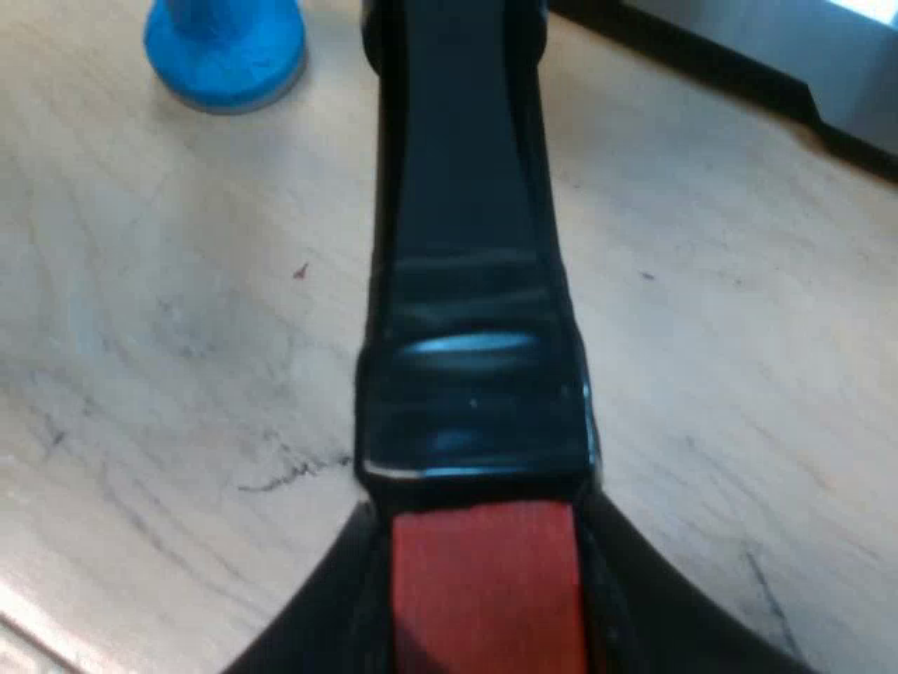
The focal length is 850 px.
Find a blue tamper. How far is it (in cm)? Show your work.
Pixel: (225, 49)
Endpoints: (148, 56), (305, 56)
Apparent span = 305 − 148 = 157 px
True span ≈ 4.9 cm
Depth = focal length × true span / apparent span = 850 × 4.9 / 157 = 26.5 cm
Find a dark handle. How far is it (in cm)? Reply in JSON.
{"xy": [470, 281], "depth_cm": 9.5}
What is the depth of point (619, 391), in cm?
24.7
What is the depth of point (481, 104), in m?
0.105
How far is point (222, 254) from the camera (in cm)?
26.3
